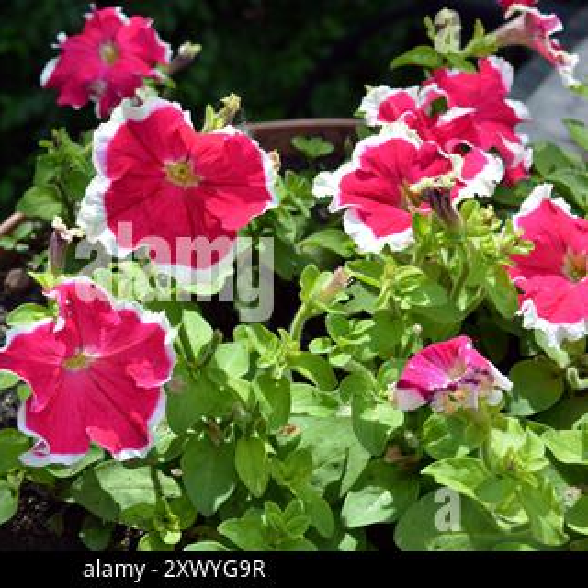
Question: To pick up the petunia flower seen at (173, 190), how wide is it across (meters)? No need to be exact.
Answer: 0.07 meters.

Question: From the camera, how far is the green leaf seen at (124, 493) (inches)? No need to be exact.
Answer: 29 inches.

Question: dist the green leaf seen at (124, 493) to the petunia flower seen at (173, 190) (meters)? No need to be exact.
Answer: 0.13 meters.

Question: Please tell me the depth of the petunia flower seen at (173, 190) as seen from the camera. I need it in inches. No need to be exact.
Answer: 28 inches.

